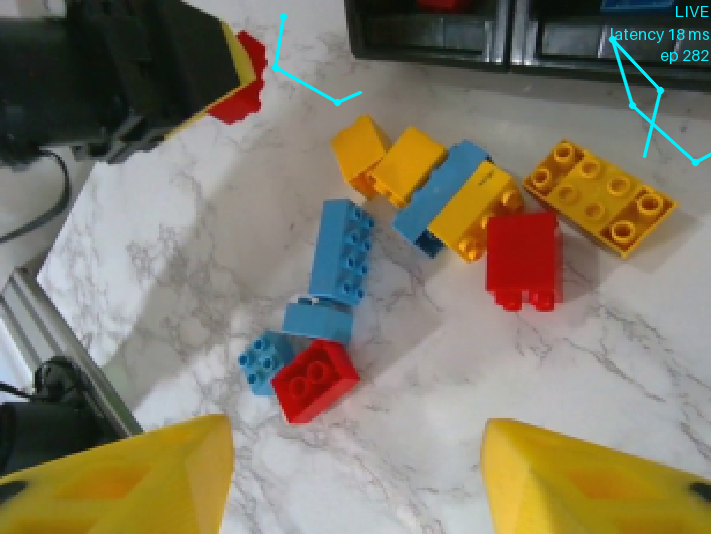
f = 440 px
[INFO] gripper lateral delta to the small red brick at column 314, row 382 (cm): left: 2.6
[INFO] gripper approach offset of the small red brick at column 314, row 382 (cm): 14.1
